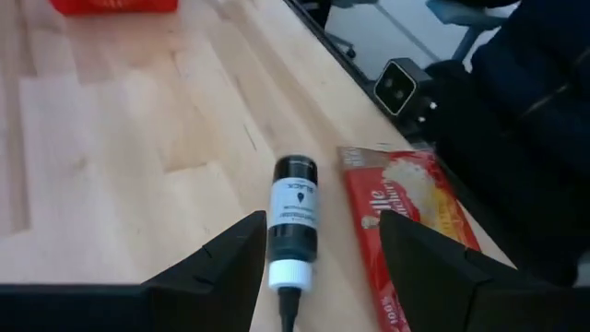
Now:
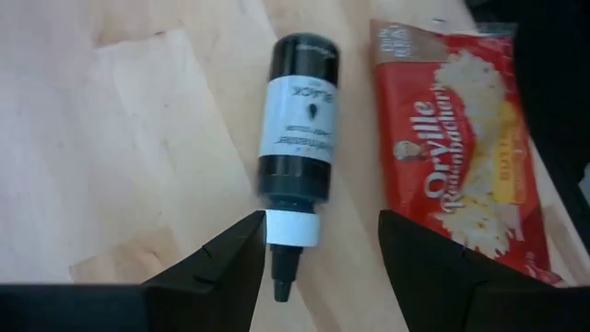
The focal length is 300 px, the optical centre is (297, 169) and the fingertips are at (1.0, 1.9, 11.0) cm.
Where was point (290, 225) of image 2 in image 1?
[290, 269]
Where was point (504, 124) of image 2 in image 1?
[440, 203]
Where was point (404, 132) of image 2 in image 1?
[367, 210]
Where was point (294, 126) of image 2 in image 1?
[289, 206]
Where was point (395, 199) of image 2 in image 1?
[367, 255]
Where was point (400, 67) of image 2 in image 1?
[358, 172]
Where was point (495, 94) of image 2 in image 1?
[426, 183]
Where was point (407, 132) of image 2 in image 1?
[369, 210]
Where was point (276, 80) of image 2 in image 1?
[276, 182]
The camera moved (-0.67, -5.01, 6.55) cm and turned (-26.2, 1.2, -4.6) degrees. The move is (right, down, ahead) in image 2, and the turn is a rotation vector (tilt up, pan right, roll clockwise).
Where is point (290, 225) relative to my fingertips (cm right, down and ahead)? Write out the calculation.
In image 1: (290, 269)
Lens distortion: small
With the camera's turn undone = (290, 269) rotated by (26.2, -1.2, 4.6) degrees = (282, 127)
Disparity in y = 127 - 225 = -98 px
Pixels from centre = 127 - 169 = -42 px
Depth = (focal length * move down - pixels from centre * move ahead) / disparity = (300 * (-5.01) - (-42) * 6.55) / (-98) = (-1503 - (-275.1)) / (-98) = -1227.9 / (-98) = 12.5 cm
Right of the camera = (x - centre x) * depth / focal length = (290 - 297) * 12.5 / 300 = -0.3 cm
Down from the camera = (y - centre y) * depth / focal length = (225 - 169) * 12.5 / 300 = 2.3 cm
From the fingertips = (right, down, depth) - fingertips = (-0.3, 2.3, 12.5) - (1.0, 1.9, 11.0) = (-1.3, 0.4, 1.5) cm
If I closed now, would that point be between the fingertips? maybe
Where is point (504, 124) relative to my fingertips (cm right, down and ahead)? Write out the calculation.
In image 1: (440, 203)
Lens distortion: small
With the camera's turn undone = (440, 203) rotated by (26.2, -1.2, 4.6) degrees = (441, 74)
Disparity in x = 441 - 504 = -63 px
Pixels from centre = 441 - 297 = 144 px
Depth = (focal length * move right - pixels from centre * move ahead) / disparity = (300 * (-0.67) - 144 * 6.55) / (-63) = (-201 - 943.2) / (-63) = -1144.2 / (-63) = 18.2 cm
Right of the camera: about 12.8 cm
Down from the camera: about -2.8 cm
From the fingertips = (right, down, depth) - fingertips = (12.8, -2.8, 18.2) - (1.0, 1.9, 11.0) = (11.8, -4.7, 7.2) cm
If I closed now, would that point be between the fingertips? no
